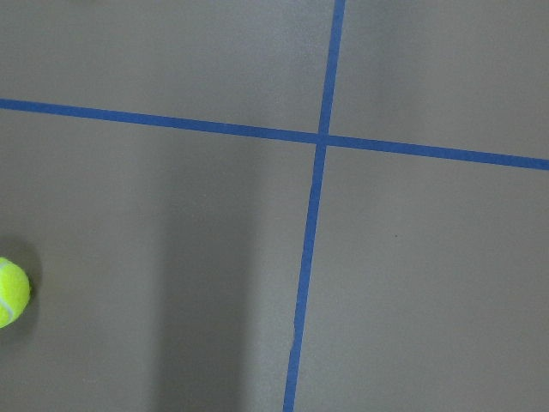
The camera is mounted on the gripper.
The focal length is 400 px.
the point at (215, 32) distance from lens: 15.5 inches.
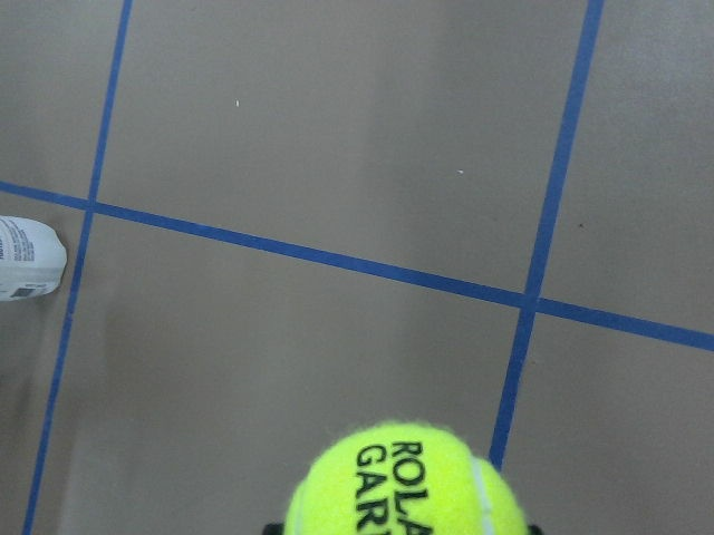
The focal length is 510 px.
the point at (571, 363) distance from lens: 13.4 inches.
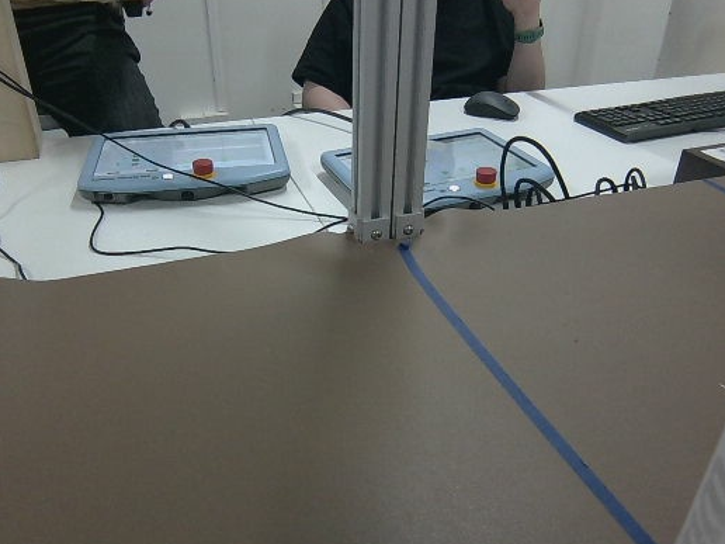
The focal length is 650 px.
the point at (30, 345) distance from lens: 18.8 inches.
